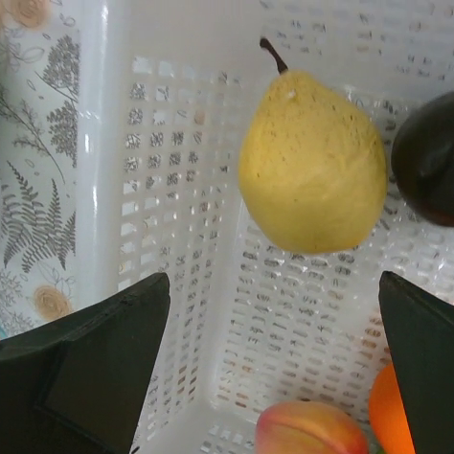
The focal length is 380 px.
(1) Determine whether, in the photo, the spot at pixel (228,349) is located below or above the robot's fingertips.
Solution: below
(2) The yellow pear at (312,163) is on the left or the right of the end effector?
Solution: right
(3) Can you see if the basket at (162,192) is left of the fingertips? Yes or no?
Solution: yes
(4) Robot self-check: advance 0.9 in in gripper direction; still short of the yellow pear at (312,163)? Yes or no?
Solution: yes
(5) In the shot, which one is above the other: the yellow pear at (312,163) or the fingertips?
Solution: the yellow pear at (312,163)
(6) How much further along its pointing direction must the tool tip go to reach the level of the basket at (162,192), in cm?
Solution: 5.6
